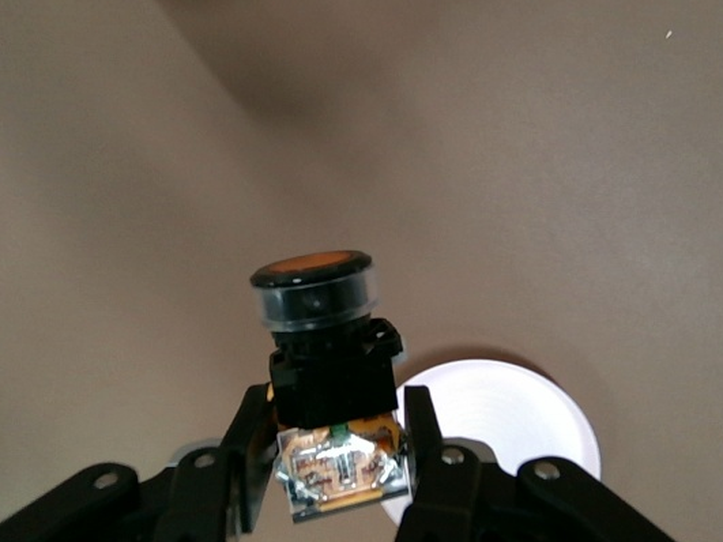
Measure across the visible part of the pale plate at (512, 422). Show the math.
Real size ≈ 15.4 cm
Opposite edges: (430, 369), (600, 467)
Apparent size = √((600 - 430)² + (467 - 369)²) = 196 px
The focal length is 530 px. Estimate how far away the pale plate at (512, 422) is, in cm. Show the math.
Depth = focal length · real size / apparent size = 530 · 15.4 / 196 = 41.6 cm
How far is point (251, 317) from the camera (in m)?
0.455
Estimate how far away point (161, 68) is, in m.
0.430
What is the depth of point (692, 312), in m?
0.395
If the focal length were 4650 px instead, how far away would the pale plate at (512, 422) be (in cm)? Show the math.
Depth = focal length · real size / apparent size = 4650 · 15.4 / 196 = 365.4 cm
